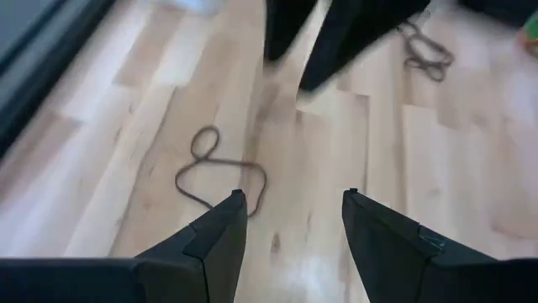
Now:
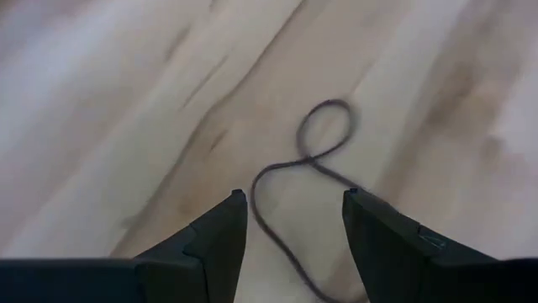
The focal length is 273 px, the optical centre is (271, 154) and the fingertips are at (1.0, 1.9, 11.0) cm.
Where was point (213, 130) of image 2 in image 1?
[148, 166]
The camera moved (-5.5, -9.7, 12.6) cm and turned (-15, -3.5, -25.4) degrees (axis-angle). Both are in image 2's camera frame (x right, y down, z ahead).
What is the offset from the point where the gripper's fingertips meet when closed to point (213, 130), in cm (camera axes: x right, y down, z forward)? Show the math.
Same point in image 1: (148, 166)
Lens distortion: small
Corrected for the turn = (148, 166) rotated by (15, 3.5, 25.4) degrees = (184, 44)
Parallax in y = 44 - 130 = -86 px
Pixels from centre = 44 - 154 = -110 px
Depth = (focal length * move down - pixels from centre * move ahead) / parallax = (273 * (-9.7) - (-110) * 12.6) / (-86) = (-2648.1 - (-1386)) / (-86) = -1262.1 / (-86) = 14.7 cm
Right of the camera = (x - centre x) * depth / focal length = (213 - 271) * 14.7 / 273 = -3.1 cm
Down from the camera = (y - centre y) * depth / focal length = (130 - 154) * 14.7 / 273 = -1.3 cm
Offset = (right, down, depth) - fingertips = (-3.1, -1.3, 14.7) - (1.0, 1.9, 11.0) = (-4.1, -3.2, 3.7) cm
If I closed now, would that point be between the fingertips? no
